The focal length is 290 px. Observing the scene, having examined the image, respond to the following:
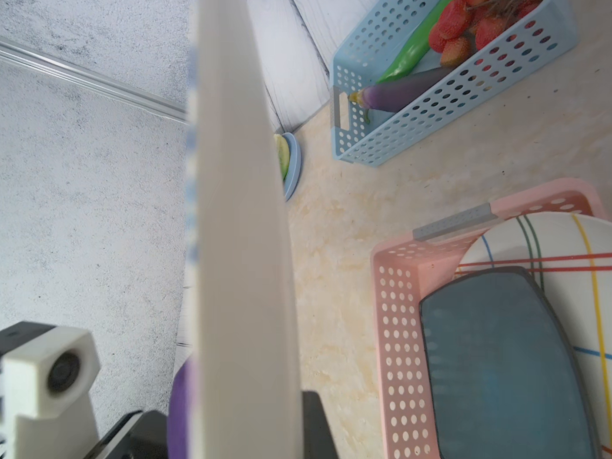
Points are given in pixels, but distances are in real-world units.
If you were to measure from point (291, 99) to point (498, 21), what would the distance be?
0.447m

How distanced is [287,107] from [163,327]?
23.07 inches

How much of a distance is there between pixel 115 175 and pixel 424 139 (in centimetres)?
63.6

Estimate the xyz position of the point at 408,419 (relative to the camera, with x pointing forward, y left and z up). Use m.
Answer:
(0.346, -0.114, -0.201)

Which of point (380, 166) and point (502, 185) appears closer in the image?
point (502, 185)

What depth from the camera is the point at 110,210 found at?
24.28 inches

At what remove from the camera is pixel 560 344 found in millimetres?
236

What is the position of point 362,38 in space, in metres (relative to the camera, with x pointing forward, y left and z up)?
(0.517, -0.094, 0.303)

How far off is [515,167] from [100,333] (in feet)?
2.478

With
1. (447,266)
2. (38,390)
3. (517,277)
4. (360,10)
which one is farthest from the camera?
(360,10)

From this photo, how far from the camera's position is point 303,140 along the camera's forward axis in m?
0.740

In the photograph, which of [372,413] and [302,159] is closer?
[372,413]

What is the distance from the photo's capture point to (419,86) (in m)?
0.427

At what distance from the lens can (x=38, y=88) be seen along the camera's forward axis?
1.849 feet

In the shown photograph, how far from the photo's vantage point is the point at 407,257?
39.3cm

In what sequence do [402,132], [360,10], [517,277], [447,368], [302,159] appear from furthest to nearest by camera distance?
[302,159] > [360,10] > [402,132] > [447,368] > [517,277]

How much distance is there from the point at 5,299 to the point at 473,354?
0.758 metres

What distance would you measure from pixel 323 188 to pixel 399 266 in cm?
27.8

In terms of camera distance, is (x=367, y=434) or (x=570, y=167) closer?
(x=570, y=167)

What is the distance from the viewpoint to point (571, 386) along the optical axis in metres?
0.228

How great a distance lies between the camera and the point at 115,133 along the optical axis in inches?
25.31

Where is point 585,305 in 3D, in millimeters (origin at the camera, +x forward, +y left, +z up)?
(236, -200, -51)

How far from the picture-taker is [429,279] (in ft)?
1.323
